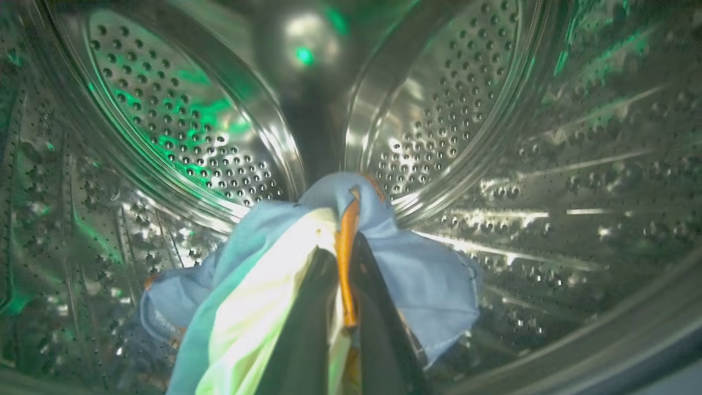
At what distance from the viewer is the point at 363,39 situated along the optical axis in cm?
25.1

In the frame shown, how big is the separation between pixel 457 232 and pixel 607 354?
21.0cm

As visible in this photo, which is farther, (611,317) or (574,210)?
(574,210)

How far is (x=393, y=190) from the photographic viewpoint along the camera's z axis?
352 millimetres

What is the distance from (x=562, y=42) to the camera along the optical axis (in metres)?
0.250

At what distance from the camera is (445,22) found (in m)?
0.259

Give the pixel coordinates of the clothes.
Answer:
(428, 280)

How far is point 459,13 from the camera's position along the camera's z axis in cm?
25.3

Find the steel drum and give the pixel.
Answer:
(181, 137)

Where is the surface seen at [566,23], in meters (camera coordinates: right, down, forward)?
(0.206, -0.159, 0.243)

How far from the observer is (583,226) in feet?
0.739

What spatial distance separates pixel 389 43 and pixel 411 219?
212 millimetres

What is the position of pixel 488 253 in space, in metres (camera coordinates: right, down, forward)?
(0.149, 0.068, 0.286)

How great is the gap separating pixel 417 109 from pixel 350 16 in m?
0.121

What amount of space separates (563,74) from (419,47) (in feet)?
0.468

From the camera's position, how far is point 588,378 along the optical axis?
113mm

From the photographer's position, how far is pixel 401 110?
306mm

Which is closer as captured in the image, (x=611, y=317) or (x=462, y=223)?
(x=611, y=317)

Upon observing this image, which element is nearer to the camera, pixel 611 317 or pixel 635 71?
pixel 611 317
